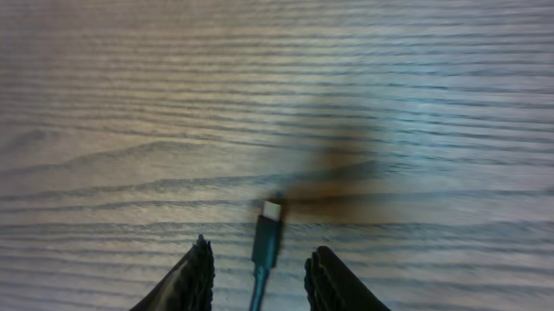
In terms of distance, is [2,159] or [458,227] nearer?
[458,227]

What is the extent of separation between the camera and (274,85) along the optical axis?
0.133 meters

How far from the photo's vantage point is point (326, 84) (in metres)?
0.128

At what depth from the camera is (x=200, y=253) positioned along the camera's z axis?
0.085 m

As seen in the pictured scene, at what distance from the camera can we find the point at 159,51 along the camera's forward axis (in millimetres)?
146

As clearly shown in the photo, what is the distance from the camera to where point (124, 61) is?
151mm

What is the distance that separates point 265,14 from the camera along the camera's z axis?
0.440 ft

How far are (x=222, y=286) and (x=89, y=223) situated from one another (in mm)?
80

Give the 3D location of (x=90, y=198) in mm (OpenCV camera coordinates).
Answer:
(-99, 23, 154)

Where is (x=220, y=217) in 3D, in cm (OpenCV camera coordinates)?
(-2.6, 2.9, 13.8)

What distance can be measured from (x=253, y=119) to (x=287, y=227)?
0.050 m

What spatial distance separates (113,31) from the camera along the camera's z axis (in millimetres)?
153

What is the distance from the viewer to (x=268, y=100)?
133mm

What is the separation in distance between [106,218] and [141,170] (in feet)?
0.107

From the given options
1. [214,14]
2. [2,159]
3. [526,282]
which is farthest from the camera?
[2,159]

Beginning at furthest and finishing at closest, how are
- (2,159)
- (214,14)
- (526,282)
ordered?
(2,159), (214,14), (526,282)

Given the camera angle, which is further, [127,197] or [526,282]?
[127,197]

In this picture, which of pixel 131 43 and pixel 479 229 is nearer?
pixel 479 229

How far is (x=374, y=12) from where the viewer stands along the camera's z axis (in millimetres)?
124

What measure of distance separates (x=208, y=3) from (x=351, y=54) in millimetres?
73

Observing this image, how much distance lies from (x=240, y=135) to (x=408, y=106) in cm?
7.2

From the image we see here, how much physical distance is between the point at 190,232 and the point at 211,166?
3.3 cm

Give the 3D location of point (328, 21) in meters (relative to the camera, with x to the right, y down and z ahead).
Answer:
(0.022, -0.058, 0.128)
